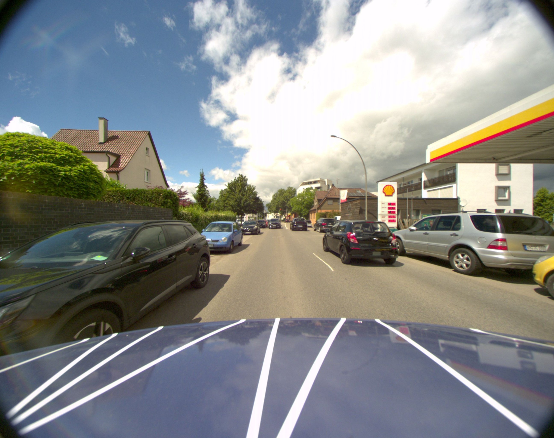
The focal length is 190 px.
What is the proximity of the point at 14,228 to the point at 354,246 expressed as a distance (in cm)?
787

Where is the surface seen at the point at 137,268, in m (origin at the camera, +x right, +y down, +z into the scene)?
(-1.77, 0.59, 2.46)

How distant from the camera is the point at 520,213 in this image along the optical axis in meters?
22.0

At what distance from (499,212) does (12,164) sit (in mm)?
40407

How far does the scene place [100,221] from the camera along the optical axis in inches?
239

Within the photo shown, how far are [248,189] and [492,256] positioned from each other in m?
30.4

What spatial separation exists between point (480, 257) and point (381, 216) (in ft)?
48.8

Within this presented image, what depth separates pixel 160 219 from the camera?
914 cm

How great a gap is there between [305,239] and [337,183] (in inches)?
1382

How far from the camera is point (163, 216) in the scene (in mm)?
9393

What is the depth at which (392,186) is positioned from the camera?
1887 cm

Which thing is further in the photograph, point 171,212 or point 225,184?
point 225,184

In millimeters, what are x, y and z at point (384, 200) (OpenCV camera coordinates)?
(10337, -2050, 18921)

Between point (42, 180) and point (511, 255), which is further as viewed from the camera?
point (42, 180)

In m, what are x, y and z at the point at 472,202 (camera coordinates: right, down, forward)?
(21.75, -2.07, 21.82)

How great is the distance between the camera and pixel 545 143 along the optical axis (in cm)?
885

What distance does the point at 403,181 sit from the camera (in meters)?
33.9

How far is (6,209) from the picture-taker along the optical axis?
3.93 metres

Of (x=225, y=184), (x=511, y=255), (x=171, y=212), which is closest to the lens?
(x=511, y=255)

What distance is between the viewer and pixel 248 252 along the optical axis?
971 cm

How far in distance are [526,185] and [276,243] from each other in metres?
29.8

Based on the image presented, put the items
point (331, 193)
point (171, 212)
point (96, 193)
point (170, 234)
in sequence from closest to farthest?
point (170, 234)
point (96, 193)
point (171, 212)
point (331, 193)

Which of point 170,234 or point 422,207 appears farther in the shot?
point 422,207
